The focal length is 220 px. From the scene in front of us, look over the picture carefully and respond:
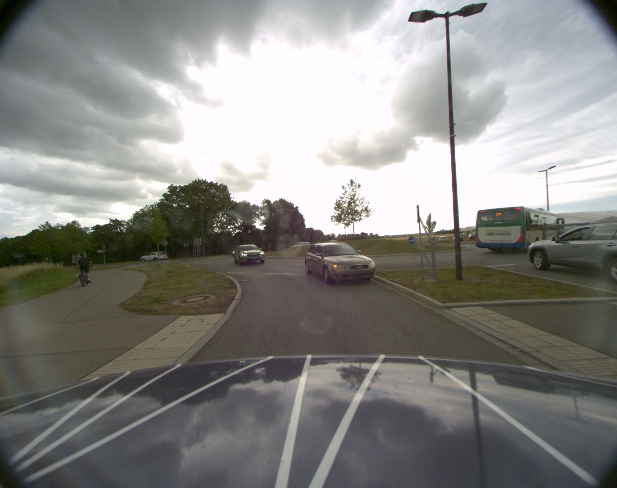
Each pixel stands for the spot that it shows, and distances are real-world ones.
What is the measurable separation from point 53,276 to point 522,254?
111ft

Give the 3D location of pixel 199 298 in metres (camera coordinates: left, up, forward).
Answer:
(3.46, -1.64, 6.78)

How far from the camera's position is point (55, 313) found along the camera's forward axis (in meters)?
6.14

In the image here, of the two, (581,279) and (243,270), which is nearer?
(581,279)

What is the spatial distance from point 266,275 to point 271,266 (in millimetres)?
3517

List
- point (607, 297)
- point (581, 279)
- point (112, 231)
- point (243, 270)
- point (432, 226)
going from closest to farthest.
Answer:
point (607, 297) < point (581, 279) < point (243, 270) < point (432, 226) < point (112, 231)

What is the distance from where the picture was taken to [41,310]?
669 cm

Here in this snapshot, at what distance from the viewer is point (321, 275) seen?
851 cm

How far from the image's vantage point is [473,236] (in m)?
14.9

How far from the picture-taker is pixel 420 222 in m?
6.70

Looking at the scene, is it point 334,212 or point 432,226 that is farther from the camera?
point 432,226

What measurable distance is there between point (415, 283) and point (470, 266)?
513 cm

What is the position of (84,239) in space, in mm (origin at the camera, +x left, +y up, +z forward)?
(28015, 894, 26964)

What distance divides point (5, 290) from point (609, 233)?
33.7 meters

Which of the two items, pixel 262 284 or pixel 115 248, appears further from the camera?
pixel 115 248

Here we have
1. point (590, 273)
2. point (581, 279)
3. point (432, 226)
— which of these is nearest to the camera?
point (590, 273)

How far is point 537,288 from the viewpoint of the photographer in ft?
18.7

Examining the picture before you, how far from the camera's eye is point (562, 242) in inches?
276

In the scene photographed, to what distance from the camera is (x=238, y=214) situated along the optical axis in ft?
172

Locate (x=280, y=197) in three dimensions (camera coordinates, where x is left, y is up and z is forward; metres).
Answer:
(8.76, 14.49, 64.69)

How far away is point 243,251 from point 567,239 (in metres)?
17.5

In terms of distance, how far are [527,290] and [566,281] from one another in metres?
2.48

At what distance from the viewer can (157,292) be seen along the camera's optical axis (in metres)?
8.34
